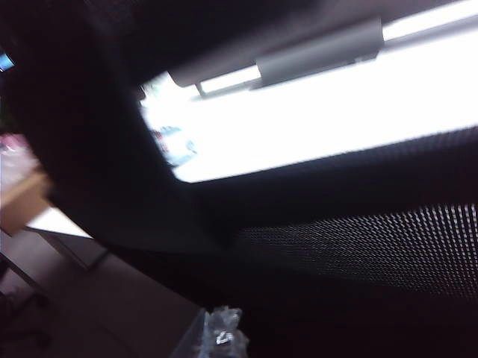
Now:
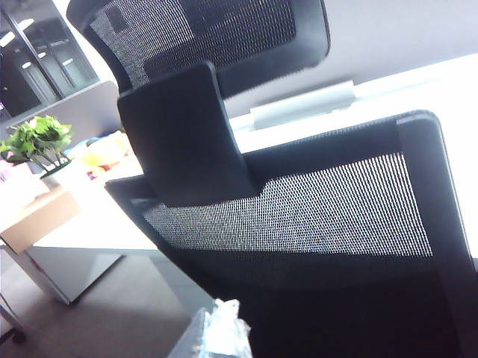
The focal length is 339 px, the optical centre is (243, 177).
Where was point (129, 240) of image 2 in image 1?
hidden
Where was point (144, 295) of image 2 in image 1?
hidden
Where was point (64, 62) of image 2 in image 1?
hidden
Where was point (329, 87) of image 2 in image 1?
[350, 30]
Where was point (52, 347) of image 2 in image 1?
[72, 312]
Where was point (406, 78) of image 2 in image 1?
[449, 14]
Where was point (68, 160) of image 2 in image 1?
hidden
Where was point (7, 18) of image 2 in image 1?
out of view
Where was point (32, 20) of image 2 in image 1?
out of view
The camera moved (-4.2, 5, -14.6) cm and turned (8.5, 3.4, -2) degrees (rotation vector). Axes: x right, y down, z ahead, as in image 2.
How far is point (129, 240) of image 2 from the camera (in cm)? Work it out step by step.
Same point in image 1: hidden, so can't triangulate
Depth ≈ 81.1 cm
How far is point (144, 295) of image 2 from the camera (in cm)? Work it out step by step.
Same point in image 1: hidden, so can't triangulate
Depth ≈ 185.1 cm
